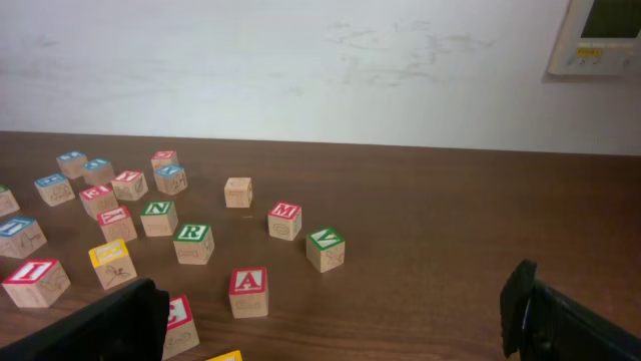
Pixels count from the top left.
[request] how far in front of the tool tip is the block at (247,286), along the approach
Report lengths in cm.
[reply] Roughly 14.3 centimetres
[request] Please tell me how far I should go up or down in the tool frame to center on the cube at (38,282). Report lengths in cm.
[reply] 12.7 centimetres down
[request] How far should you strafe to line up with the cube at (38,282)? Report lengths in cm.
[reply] 24.5 centimetres left
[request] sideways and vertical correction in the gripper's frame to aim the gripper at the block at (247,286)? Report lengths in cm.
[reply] 6.1 centimetres left; 12.8 centimetres down
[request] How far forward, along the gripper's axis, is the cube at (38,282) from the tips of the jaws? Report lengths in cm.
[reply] Roughly 14.5 centimetres
